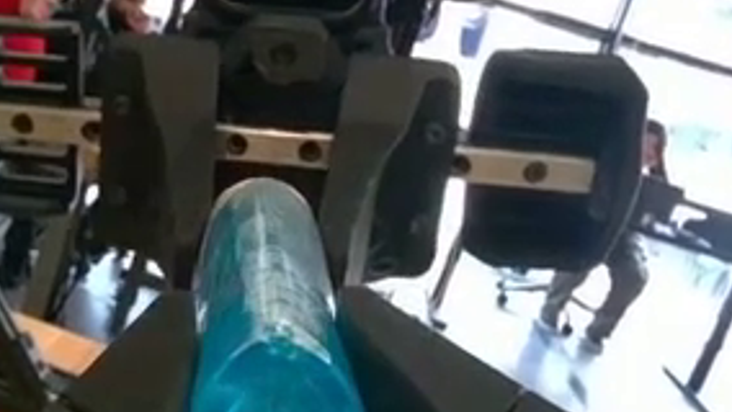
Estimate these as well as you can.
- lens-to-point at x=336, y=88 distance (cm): 22.9
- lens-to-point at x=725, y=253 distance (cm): 425.2
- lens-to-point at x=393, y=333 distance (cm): 9.3
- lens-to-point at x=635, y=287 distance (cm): 428.7
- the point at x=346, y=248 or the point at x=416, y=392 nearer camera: point at x=416, y=392
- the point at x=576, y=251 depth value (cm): 24.7
